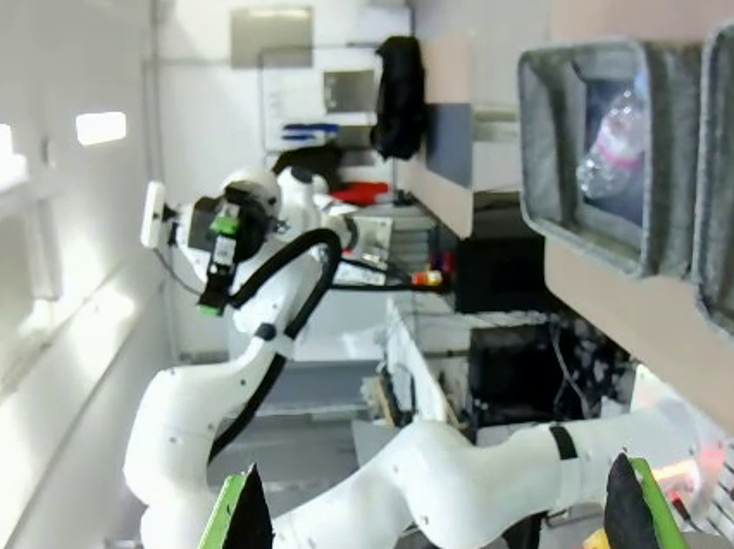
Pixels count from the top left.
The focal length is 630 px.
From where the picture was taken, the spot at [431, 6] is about 4.46m away.
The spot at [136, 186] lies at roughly 4.82m from the camera.
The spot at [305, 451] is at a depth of 4.71m.
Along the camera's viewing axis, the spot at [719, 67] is 0.38m out.
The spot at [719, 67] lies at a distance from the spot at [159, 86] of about 5.65m.
